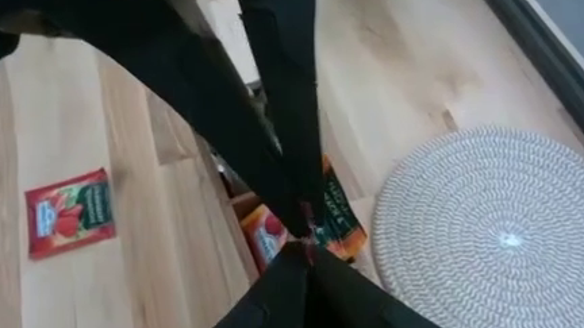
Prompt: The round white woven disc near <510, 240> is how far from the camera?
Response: 33.9 cm

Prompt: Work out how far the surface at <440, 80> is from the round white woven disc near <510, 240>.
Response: 16.1 cm

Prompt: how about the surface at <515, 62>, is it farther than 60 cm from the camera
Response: no

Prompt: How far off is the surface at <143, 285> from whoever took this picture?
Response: 33.6 cm

